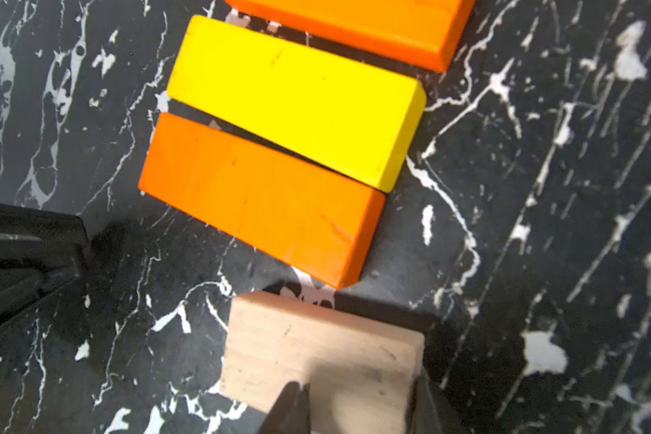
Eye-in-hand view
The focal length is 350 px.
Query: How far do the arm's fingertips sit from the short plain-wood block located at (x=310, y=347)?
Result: Looks like 0.020 m.
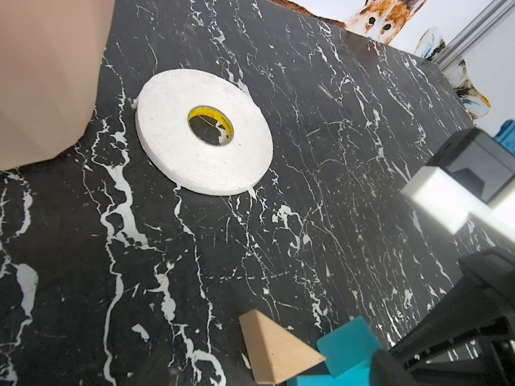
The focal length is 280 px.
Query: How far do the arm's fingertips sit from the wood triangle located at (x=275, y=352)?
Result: Looks like 0.079 m.
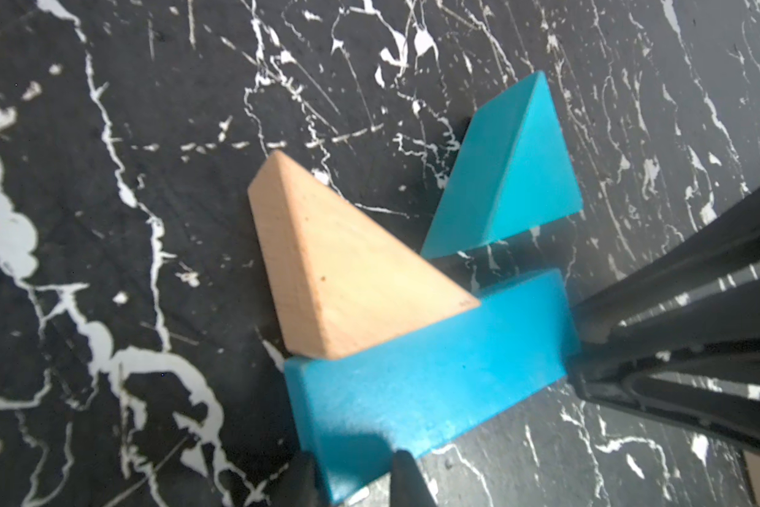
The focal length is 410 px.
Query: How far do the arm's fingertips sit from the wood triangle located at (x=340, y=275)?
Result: Looks like 0.045 m.
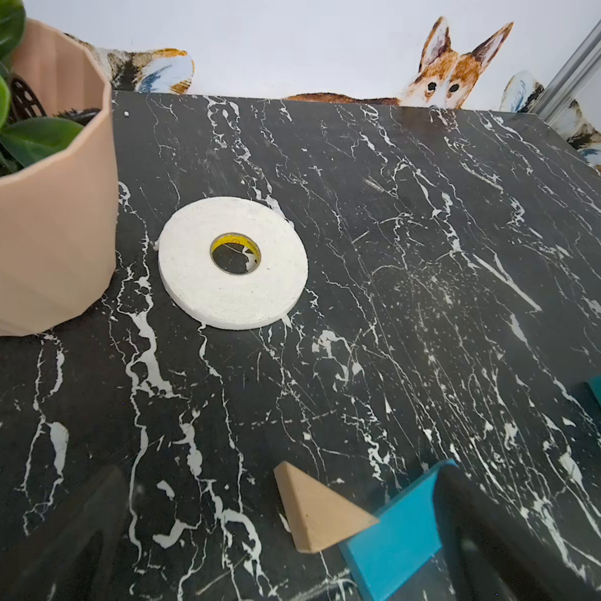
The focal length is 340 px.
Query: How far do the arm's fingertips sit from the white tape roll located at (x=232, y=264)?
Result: Looks like 0.202 m.
